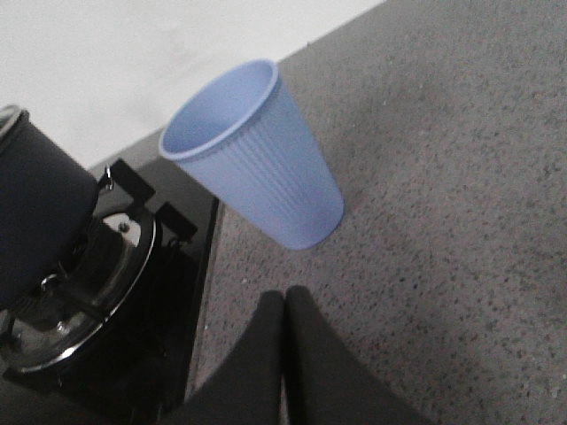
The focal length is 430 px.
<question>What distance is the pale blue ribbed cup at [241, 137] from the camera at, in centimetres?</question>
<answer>21.9 centimetres</answer>
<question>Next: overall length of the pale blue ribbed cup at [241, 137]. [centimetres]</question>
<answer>12.1 centimetres</answer>
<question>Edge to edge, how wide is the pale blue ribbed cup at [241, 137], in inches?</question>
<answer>2.7 inches</answer>
